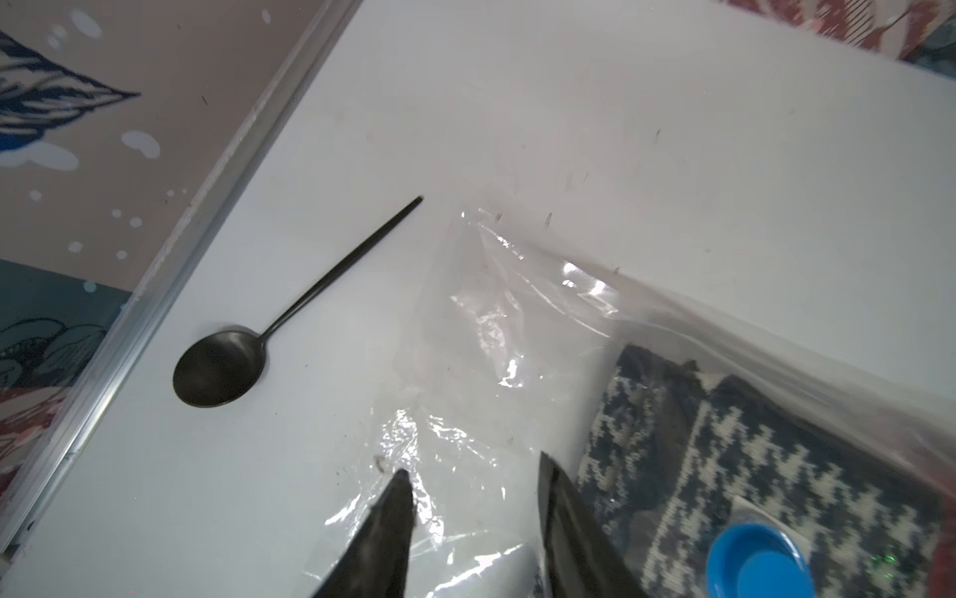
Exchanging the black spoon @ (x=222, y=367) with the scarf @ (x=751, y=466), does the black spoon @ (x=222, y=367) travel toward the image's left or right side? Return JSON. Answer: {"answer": "right"}
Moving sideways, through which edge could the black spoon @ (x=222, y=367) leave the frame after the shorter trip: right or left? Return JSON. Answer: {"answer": "left"}
